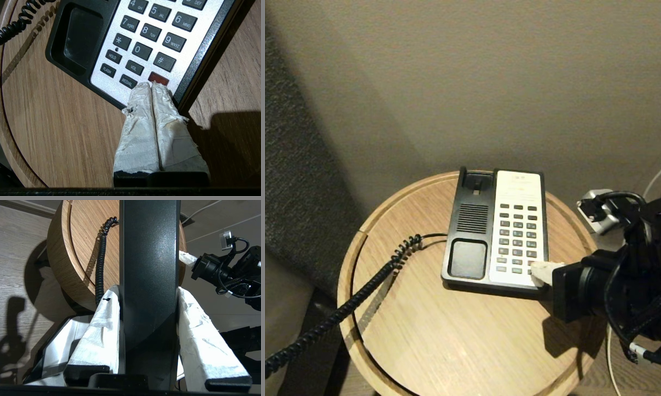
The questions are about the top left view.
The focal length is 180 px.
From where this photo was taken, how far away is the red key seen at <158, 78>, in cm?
12.9 centimetres.
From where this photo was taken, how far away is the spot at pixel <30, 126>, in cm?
23.2 centimetres.
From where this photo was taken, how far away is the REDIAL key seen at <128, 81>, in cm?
14.0 centimetres.
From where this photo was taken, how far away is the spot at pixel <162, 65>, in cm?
12.7 centimetres.
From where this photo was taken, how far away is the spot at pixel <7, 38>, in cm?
22.2 centimetres.
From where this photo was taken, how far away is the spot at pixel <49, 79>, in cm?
22.5 centimetres.
